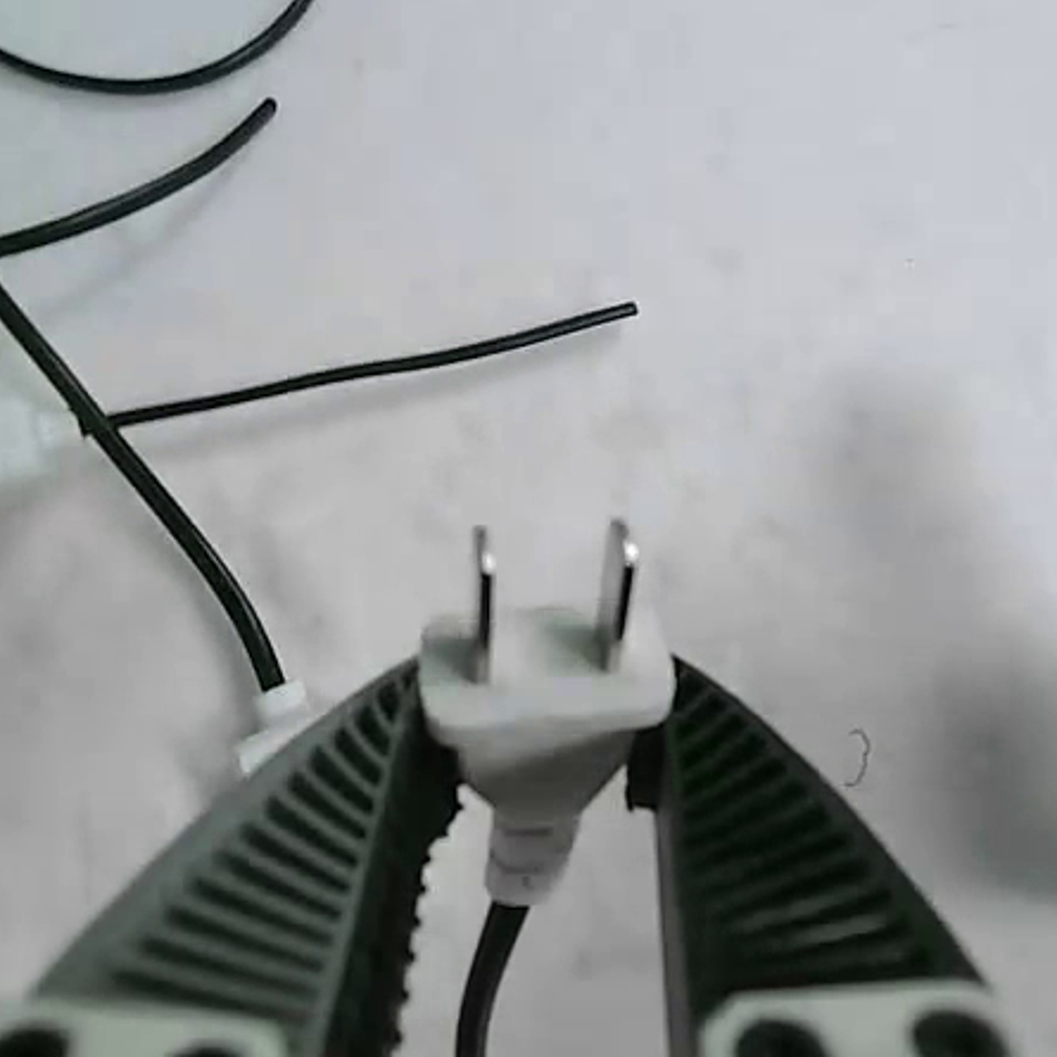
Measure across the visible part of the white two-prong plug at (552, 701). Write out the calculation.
Real size: about 2.7 cm
Edges: (436, 738), (672, 663)
Apparent size = sqrt((672 - 436)^2 + (738 - 663)^2) = 248 px
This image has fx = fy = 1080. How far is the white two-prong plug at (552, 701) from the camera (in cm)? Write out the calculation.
Depth = focal length * real size / apparent size = 1080 * 2.7 / 248 = 11.8 cm
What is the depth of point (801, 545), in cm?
27.3
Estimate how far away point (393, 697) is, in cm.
11.9
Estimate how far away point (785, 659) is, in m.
0.267
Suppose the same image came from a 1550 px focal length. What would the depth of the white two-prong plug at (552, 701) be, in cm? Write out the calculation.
Depth = focal length * real size / apparent size = 1550 * 2.7 / 248 = 16.9 cm
